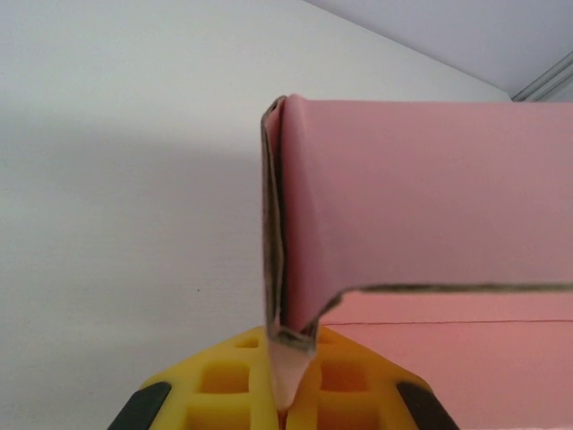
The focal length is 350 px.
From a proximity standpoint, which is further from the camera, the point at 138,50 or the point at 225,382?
the point at 138,50

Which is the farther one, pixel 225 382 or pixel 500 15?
pixel 500 15

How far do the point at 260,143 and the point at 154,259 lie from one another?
0.455 ft

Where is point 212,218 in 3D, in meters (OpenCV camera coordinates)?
(-0.051, 0.002, 0.251)

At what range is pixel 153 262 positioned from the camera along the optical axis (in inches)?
8.56

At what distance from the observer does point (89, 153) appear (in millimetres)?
232

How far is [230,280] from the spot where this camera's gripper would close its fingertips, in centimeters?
14.7

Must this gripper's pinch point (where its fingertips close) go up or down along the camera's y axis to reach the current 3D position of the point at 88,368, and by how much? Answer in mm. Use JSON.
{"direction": "down", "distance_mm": 43}

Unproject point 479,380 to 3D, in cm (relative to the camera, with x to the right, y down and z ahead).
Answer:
(8.9, 7.5, 15.7)

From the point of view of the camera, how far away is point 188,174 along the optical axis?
0.259m

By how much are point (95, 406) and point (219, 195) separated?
149 mm

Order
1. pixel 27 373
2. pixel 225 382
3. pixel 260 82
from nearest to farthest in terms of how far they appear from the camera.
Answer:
pixel 225 382 → pixel 27 373 → pixel 260 82

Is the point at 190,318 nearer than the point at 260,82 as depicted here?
Yes

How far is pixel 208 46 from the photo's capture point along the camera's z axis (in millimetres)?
338

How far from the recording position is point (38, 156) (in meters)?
0.217

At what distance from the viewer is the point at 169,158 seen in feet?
0.848

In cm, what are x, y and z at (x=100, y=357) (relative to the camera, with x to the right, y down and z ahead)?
(-9.6, 7.4, 18.2)

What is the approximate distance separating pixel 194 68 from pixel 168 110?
2.41 inches

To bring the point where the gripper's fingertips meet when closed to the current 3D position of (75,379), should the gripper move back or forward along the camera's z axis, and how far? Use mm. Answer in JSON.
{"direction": "forward", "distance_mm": 80}

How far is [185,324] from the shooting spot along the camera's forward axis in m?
0.208

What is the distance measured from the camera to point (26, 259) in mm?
188

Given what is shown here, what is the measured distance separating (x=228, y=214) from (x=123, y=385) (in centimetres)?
12.6

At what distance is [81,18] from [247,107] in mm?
150

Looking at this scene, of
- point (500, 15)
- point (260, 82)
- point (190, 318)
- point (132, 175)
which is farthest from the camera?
point (500, 15)

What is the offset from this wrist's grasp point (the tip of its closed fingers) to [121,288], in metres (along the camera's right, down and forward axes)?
(-0.096, 0.008, 0.109)

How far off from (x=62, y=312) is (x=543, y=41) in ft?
2.818

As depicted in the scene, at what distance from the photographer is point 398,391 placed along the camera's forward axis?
0.061 metres
